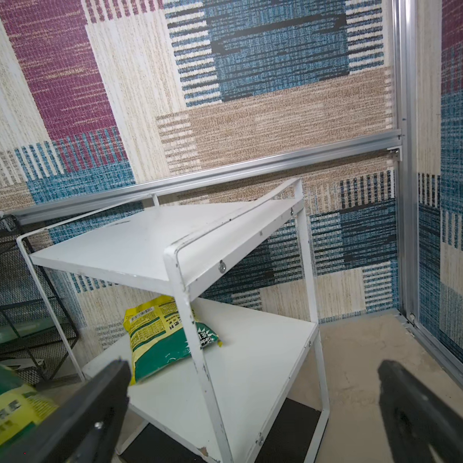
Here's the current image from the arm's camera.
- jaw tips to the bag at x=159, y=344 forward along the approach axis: 19.6 cm.
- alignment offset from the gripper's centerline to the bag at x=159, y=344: Left by 13.5 cm / down by 21.0 cm.
